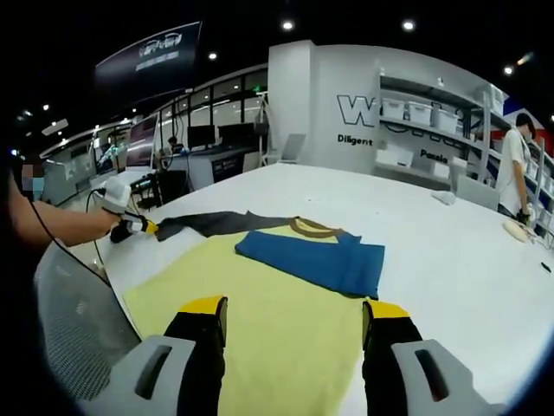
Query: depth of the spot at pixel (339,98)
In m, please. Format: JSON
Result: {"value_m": 2.21}
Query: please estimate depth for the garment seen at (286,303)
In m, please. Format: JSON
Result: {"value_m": 0.25}
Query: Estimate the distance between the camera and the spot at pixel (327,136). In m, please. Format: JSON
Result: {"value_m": 2.55}
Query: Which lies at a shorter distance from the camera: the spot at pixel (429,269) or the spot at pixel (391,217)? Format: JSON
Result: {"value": "spot at pixel (429,269)"}
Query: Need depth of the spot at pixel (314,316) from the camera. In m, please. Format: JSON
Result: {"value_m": 0.23}
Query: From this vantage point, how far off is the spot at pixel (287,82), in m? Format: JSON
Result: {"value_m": 2.18}
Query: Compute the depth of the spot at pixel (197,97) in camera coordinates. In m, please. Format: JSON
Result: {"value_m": 3.73}
